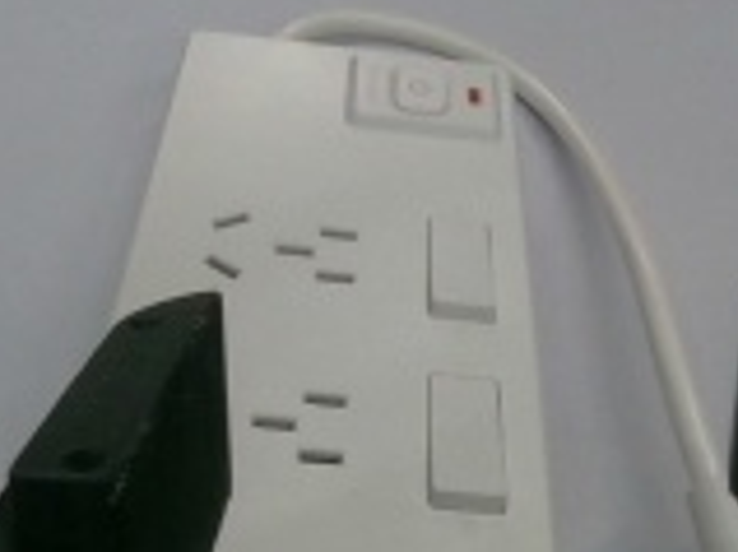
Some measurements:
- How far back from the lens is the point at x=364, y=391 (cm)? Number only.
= 18.9
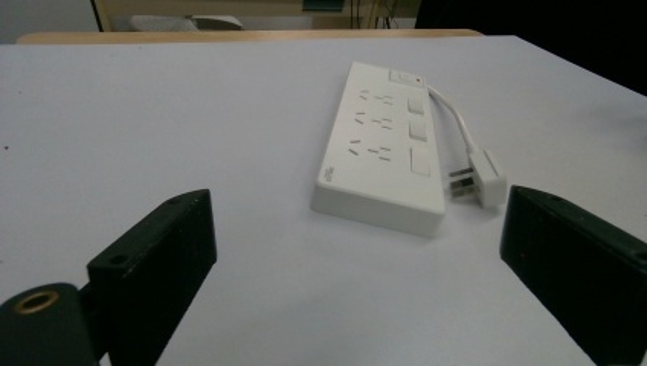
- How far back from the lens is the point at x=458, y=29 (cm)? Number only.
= 69.4
